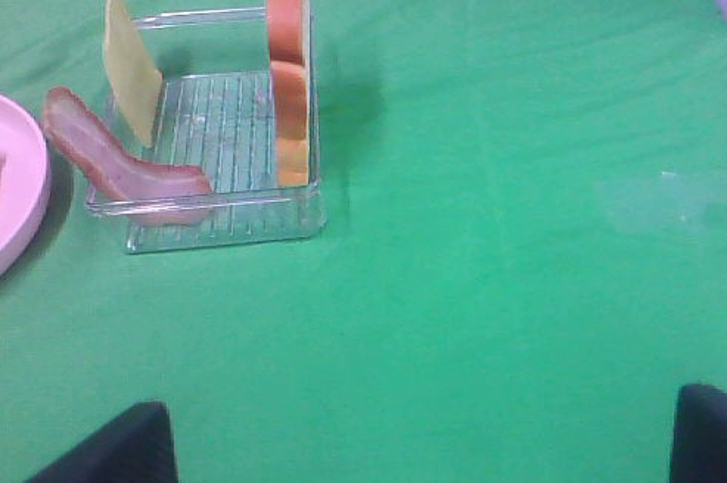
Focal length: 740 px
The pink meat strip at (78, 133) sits 0.366 m from the gripper's fingertips.
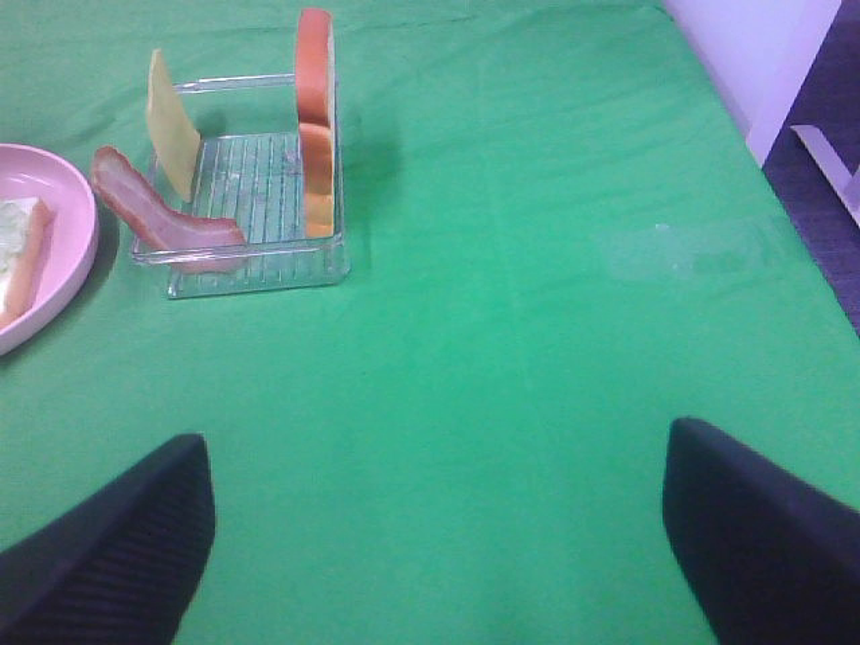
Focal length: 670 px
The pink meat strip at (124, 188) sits 0.366 m from the gripper's fingertips.
